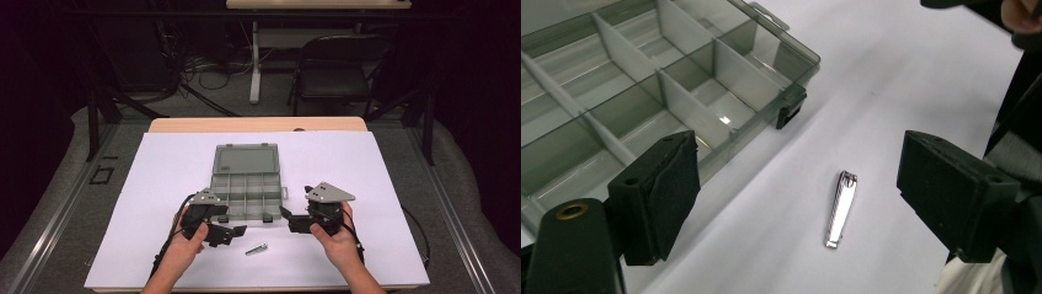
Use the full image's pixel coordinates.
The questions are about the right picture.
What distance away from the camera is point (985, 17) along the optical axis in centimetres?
41.6

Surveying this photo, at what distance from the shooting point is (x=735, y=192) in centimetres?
18.3

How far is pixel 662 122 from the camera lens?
194 millimetres

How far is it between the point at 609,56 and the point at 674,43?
51 mm

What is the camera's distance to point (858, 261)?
0.592ft

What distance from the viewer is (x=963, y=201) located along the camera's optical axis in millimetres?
71

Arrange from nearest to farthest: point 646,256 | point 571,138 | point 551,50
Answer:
1. point 646,256
2. point 571,138
3. point 551,50

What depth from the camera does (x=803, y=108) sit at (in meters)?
0.234

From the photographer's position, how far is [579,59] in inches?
7.54

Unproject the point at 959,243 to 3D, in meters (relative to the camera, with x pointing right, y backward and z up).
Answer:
(0.049, -0.073, -0.026)

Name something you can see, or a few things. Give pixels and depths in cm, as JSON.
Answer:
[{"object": "nail clipper", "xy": [840, 208], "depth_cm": 18.6}]

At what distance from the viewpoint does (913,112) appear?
26.7 cm

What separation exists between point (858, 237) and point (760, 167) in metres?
0.085

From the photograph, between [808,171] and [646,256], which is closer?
[646,256]

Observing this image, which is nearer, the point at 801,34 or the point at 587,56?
the point at 587,56

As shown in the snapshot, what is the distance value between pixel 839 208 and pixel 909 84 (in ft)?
0.592

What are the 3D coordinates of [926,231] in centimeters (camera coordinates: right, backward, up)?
(11.2, -20.5, -6.6)

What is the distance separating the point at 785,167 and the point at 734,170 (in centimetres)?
3.8
